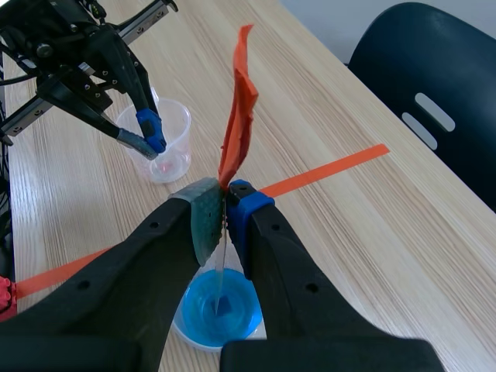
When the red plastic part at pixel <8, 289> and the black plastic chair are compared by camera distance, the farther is the black plastic chair.
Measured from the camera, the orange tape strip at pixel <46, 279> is 351mm away.
